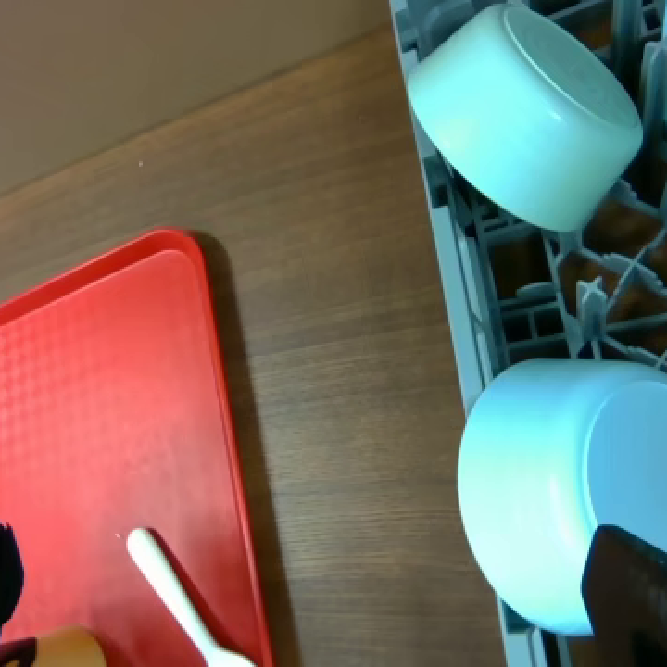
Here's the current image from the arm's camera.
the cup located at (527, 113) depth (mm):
254
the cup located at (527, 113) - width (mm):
102
